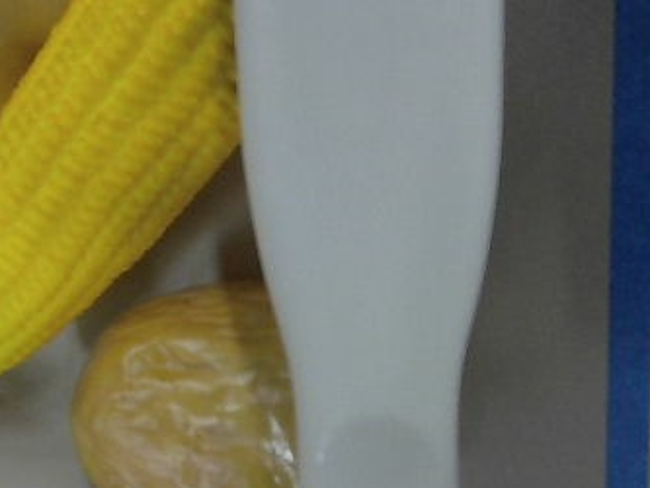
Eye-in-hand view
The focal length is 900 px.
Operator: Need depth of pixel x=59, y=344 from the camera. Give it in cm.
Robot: 25.5 centimetres.
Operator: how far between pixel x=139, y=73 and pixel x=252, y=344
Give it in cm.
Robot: 6.1 centimetres.
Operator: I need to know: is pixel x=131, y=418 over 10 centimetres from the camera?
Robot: Yes.
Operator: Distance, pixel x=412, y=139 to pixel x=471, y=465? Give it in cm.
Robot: 14.7 centimetres.
